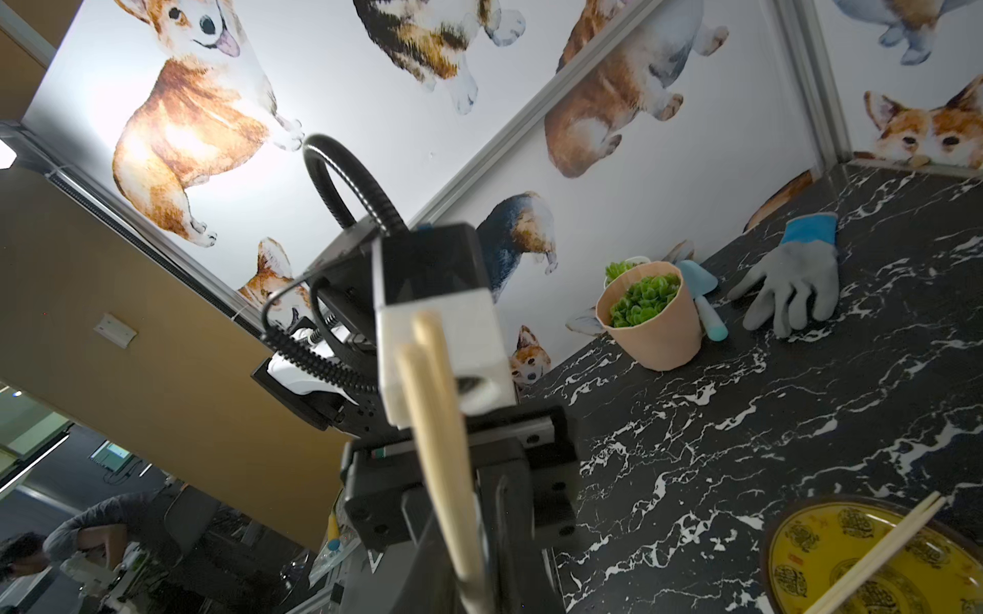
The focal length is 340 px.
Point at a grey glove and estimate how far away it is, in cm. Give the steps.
Location: (796, 269)
Opposite edges: (769, 253), (834, 309)
Span in the image = √((834 - 769)² + (309 - 253)²) = 86 px
Physical span ≈ 12.2 cm
Distance from the camera = focal length × physical span / span in the image = 340 × 12.2 / 86 = 48.2 cm
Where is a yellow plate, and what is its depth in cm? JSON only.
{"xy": [848, 527], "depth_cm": 31.8}
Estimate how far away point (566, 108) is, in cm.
57.7
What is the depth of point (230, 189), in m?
0.603
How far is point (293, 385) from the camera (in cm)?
37.9
